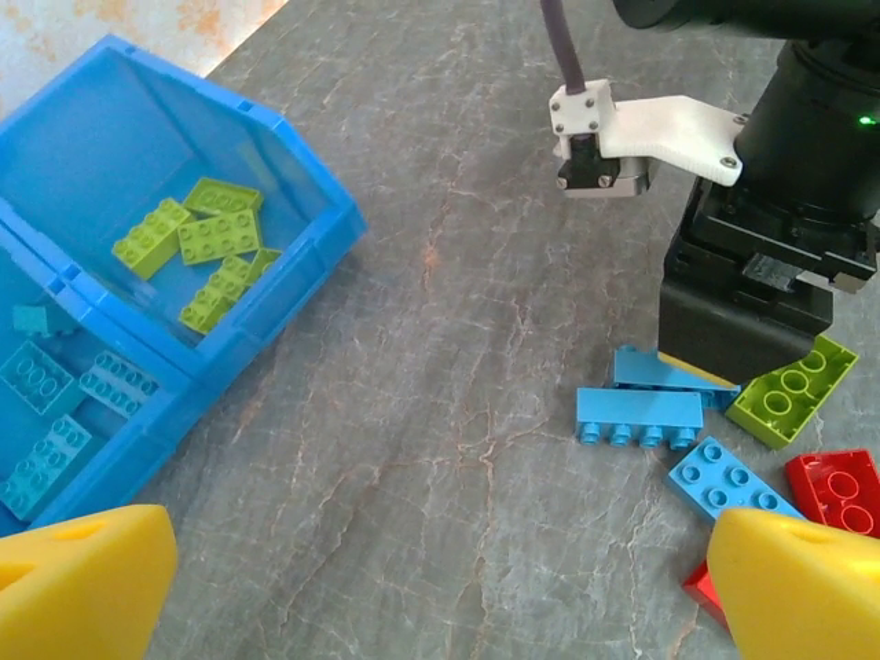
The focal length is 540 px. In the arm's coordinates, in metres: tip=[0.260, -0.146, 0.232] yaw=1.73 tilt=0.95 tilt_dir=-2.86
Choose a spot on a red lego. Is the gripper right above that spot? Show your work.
Red lego: at (835, 484)
Going straight down, the gripper lands at: (514, 590)
Gap right in the picture ≈ 0.163 m
Gap up in the picture ≈ 0.045 m
Picture right, in the arm's axes = (cos(yaw), sin(yaw)) = (cos(1.73), sin(1.73)) = (-0.159, 0.987)
Picture up, in the arm's axes = (-sin(yaw), cos(yaw)) = (-0.987, -0.159)
Move = gap right × picture right + gap up × picture up = 0.163 × (-0.159, 0.987) + 0.045 × (-0.987, -0.159) = (-0.070, 0.154) m
Goal = tip + move = (0.260, -0.146) + (-0.070, 0.154) = (0.190, 0.008) m
Length of the move = √((-0.070)² + 0.154²) = 0.169 m
Lined up (within 0.02 m)? 0.169 ≥ 0.02, so no
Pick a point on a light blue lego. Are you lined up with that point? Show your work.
Light blue lego: at (710, 477)
Going straight down, the gripper lands at: (514, 590)
Gap right in the picture ≈ 0.105 m
Gap up in the picture ≈ 0.051 m
Picture right, in the arm's axes = (cos(yaw), sin(yaw)) = (cos(1.73), sin(1.73)) = (-0.159, 0.987)
Picture up, in the arm's axes = (-sin(yaw), cos(yaw)) = (-0.987, -0.159)
Move = gap right × picture right + gap up × picture up = 0.105 × (-0.159, 0.987) + 0.051 × (-0.987, -0.159) = (-0.067, 0.096) m
Goal = tip + move = (0.260, -0.146) + (-0.067, 0.096) = (0.193, -0.050) m
Length of the move = √((-0.067)² + 0.096²) = 0.117 m
Lined up (within 0.02 m)? 0.117 ≥ 0.02, so no
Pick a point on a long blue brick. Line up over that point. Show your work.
Long blue brick: at (640, 370)
Going straight down, the gripper lands at: (514, 590)
Gap right in the picture ≈ 0.078 m
Gap up in the picture ≈ 0.107 m
Picture right, in the arm's axes = (cos(yaw), sin(yaw)) = (cos(1.73), sin(1.73)) = (-0.159, 0.987)
Picture up, in the arm's axes = (-sin(yaw), cos(yaw)) = (-0.987, -0.159)
Move = gap right × picture right + gap up × picture up = 0.078 × (-0.159, 0.987) + 0.107 × (-0.987, -0.159) = (-0.118, 0.060) m
Goal = tip + move = (0.260, -0.146) + (-0.118, 0.060) = (0.142, -0.086) m
Length of the move = √((-0.118)² + 0.060²) = 0.132 m
Lined up already (within 0.02 m)? 0.132 ≥ 0.02, so no
